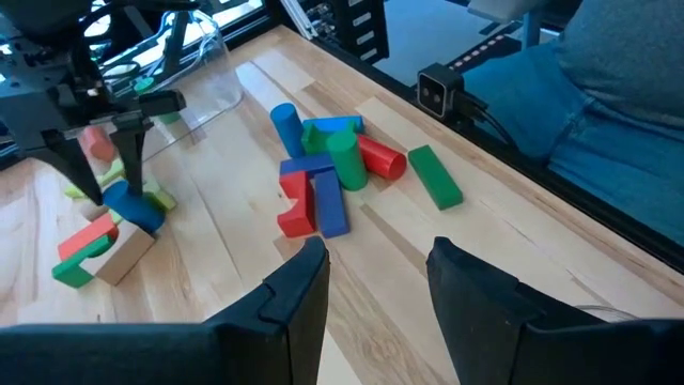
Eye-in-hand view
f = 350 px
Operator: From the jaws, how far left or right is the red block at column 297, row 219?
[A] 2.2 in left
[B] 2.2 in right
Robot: A
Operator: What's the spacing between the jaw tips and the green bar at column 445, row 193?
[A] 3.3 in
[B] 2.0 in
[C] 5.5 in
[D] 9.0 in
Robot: D
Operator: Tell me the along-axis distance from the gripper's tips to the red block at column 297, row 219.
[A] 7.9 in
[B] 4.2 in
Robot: A
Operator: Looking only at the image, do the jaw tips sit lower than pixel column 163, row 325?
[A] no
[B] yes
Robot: A
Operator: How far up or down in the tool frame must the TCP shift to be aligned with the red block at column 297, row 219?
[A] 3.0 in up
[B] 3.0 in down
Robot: B
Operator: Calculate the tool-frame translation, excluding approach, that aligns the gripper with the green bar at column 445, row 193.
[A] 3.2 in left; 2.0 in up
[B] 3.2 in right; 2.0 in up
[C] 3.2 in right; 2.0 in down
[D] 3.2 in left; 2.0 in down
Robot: C
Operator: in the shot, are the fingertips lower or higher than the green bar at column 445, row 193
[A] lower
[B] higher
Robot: A
